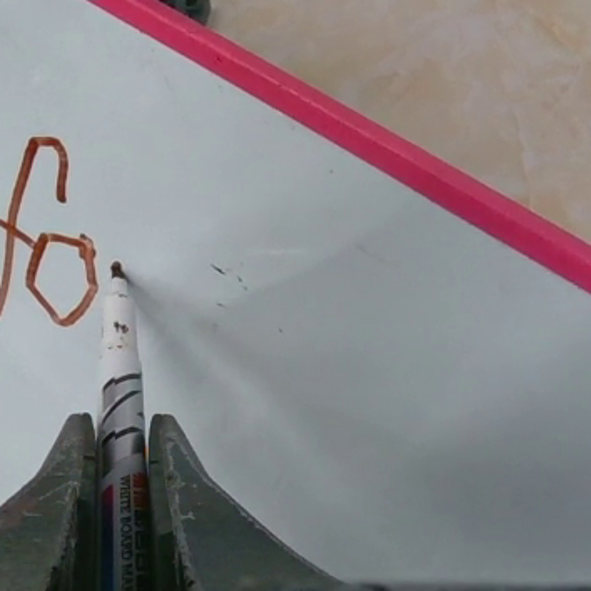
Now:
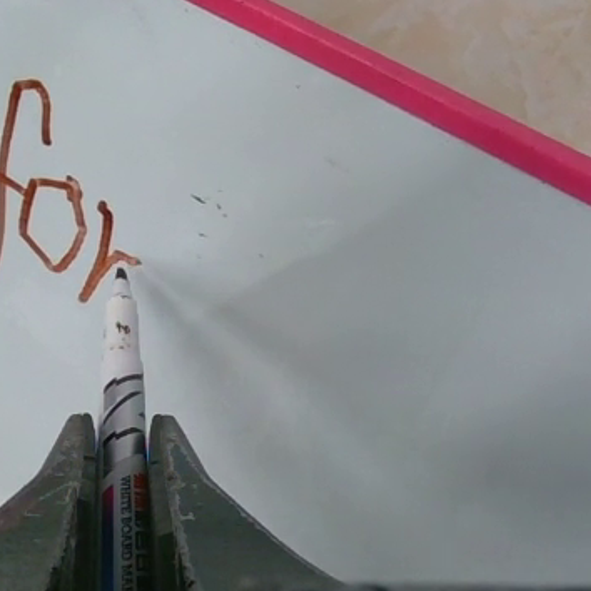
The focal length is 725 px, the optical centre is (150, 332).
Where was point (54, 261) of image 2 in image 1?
[61, 315]
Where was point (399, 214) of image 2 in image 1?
[429, 305]
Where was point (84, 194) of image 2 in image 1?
[97, 253]
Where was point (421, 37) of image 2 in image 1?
[422, 84]
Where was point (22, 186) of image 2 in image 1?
[32, 239]
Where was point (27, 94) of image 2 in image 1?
[44, 150]
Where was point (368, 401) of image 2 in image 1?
[382, 480]
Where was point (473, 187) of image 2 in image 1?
[507, 287]
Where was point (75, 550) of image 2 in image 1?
on the gripper
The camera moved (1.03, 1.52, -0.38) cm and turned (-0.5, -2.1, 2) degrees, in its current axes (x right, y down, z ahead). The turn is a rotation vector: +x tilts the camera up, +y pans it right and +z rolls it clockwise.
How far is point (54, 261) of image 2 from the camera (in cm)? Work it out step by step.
Same point in image 1: (61, 315)
Lens distortion: small
With the camera's turn undone = (61, 315) rotated by (0.5, 2.1, -2) degrees = (87, 311)
Parallax in y = 311 - 261 = 50 px
Pixels from centre = 311 - 332 = -21 px
Depth = (focal length × move down - pixels from centre × move ahead) / parallax = (725 × 1.52 - (-21) × (-0.38)) / 50 = (1102 - 7.98) / 50 = 1094.02 / 50 = 21.9 cm
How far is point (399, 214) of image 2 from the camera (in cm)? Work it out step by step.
Same point in image 1: (429, 305)
Lens distortion: small
With the camera's turn undone = (429, 305) rotated by (0.5, 2.1, -2) degrees = (459, 288)
Parallax in y = 288 - 214 = 74 px
Pixels from centre = 288 - 332 = -44 px
Depth = (focal length × move down - pixels from centre × move ahead) / parallax = (725 × 1.52 - (-44) × (-0.38)) / 74 = (1102 - 16.72) / 74 = 1085.28 / 74 = 14.7 cm
